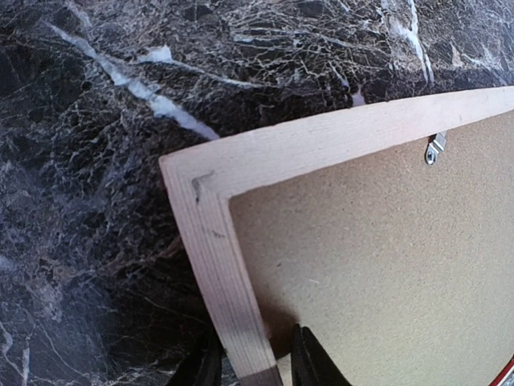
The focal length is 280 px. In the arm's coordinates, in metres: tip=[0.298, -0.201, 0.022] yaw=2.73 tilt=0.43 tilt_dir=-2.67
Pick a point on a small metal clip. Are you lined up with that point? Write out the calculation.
Small metal clip: pixel (436, 146)
Where the gripper would land: (256, 340)
Offset right in the picture ≈ 0.086 m
Offset up in the picture ≈ 0.071 m
Picture right, in the arm's axes = (cos(yaw), sin(yaw)) = (cos(2.73), sin(2.73)) = (-0.916, 0.400)
Picture up, in the arm's axes = (-sin(yaw), cos(yaw)) = (-0.400, -0.916)
Move = offset right × picture right + offset up × picture up = 0.086 × (-0.916, 0.400) + 0.071 × (-0.400, -0.916) = (-0.107, -0.031) m
Goal = tip + move = (0.298, -0.201) + (-0.107, -0.031) = (0.191, -0.232) m
Length of the move = √((-0.107)² + (-0.031)²) = 0.111 m
Lined up (within 0.02 m)? 0.111 ≥ 0.02, so no
